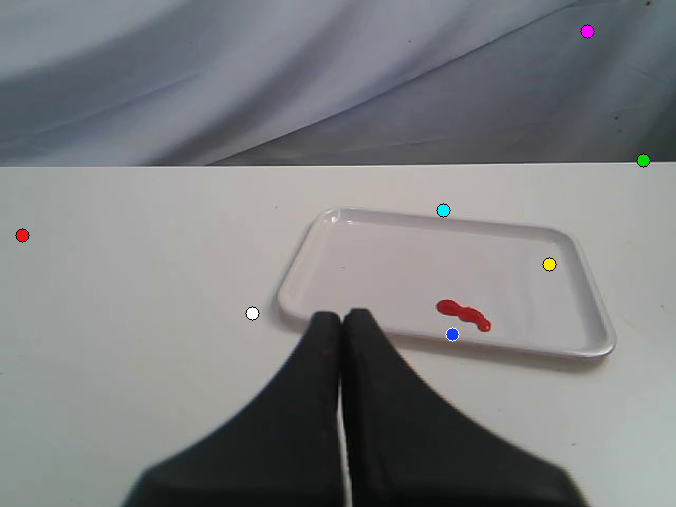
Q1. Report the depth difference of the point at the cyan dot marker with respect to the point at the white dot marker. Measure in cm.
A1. 15.5

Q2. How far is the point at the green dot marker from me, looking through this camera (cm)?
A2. 124.4

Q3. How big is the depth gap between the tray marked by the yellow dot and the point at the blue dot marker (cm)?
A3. 9.2

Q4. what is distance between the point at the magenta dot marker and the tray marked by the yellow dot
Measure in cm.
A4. 83.5

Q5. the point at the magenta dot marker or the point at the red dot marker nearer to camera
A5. point at the red dot marker

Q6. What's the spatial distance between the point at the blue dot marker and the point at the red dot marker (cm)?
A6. 45.5

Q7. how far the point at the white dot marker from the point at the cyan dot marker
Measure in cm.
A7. 26.3

